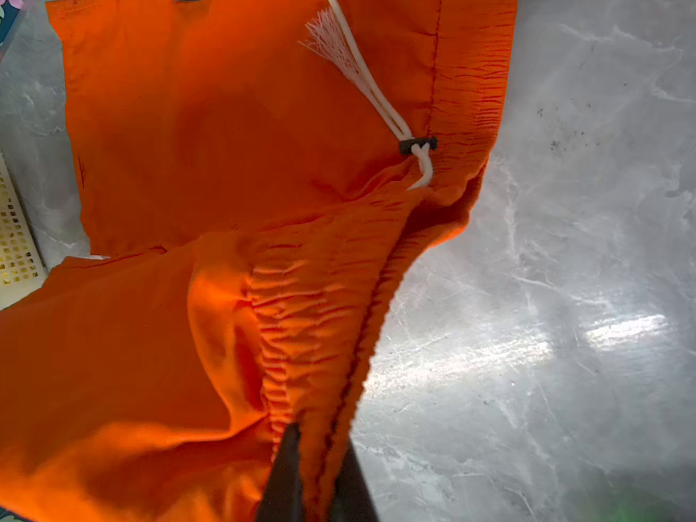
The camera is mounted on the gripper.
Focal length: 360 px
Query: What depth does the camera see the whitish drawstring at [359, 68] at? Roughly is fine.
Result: 26 centimetres
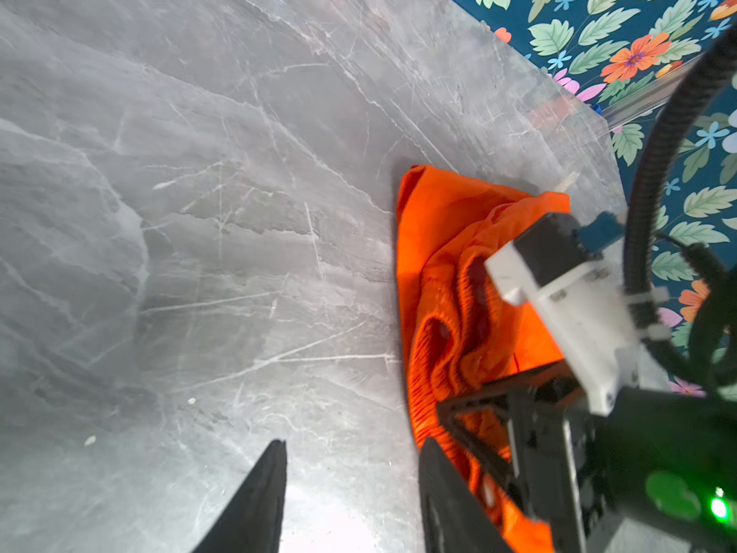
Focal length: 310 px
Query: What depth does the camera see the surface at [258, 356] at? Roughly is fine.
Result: 17 centimetres
